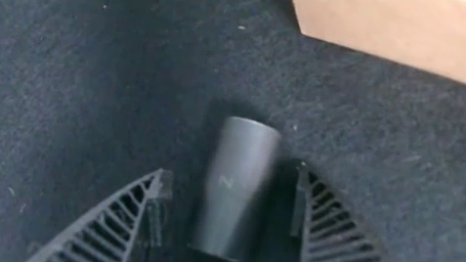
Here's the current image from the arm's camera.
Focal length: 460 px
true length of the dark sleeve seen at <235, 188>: 1.6 in.
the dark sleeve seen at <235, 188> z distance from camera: 5.5 in.
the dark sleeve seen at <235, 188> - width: 0.7 in.
